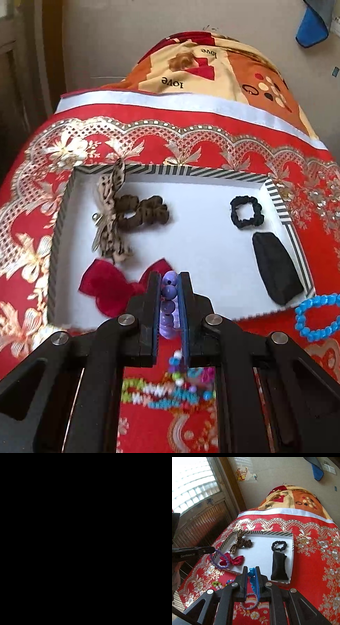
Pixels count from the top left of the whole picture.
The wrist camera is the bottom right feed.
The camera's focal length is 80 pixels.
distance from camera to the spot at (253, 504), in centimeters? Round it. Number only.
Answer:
85
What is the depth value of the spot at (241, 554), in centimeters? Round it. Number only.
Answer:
34
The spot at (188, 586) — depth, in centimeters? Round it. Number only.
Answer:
25
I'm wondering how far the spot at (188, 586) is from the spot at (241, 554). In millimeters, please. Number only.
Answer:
349
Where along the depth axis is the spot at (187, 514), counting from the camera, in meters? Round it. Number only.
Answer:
0.37
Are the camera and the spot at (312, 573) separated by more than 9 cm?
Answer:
Yes.
